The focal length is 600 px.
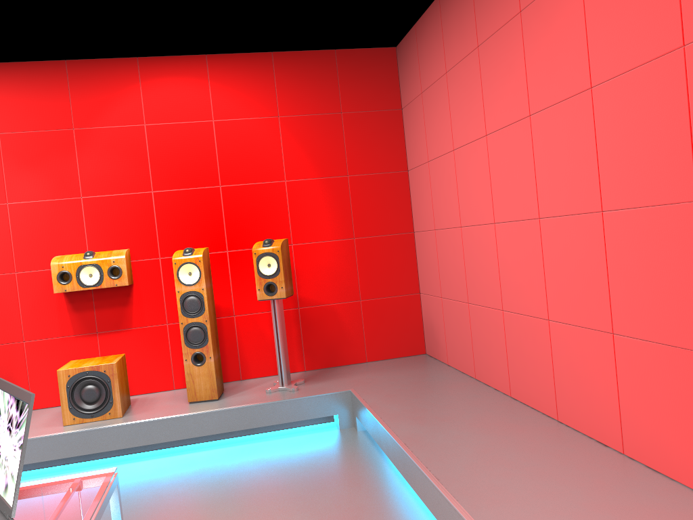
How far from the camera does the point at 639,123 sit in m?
2.16

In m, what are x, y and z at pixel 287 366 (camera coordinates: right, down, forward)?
(-0.41, 0.75, 4.25)

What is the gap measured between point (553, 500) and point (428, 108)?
2870 millimetres

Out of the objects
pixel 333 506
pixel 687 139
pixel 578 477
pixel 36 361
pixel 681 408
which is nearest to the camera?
pixel 687 139

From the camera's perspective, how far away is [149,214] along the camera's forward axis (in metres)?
4.48

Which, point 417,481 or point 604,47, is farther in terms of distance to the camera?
point 417,481

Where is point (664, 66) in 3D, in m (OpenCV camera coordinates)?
(1.07, -0.65, 2.01)

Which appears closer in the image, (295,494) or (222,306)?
(295,494)

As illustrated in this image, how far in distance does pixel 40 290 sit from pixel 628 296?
12.7 ft

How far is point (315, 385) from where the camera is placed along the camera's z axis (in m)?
4.22

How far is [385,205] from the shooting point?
15.9 ft

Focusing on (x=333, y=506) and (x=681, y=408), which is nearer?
(x=681, y=408)

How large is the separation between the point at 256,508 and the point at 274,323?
1.48 metres

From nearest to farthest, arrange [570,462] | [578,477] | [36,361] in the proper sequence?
[578,477] < [570,462] < [36,361]

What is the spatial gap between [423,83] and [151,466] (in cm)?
313

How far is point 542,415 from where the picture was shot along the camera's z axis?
3.07 m

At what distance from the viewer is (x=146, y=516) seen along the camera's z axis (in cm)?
293

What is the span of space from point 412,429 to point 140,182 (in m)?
2.75

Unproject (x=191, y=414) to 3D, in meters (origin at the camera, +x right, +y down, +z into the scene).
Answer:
(-0.98, 0.97, 3.79)

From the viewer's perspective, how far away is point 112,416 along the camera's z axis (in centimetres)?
386

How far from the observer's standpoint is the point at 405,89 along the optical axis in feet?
15.5

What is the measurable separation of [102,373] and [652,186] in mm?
3311

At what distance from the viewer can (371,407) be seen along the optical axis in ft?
11.5
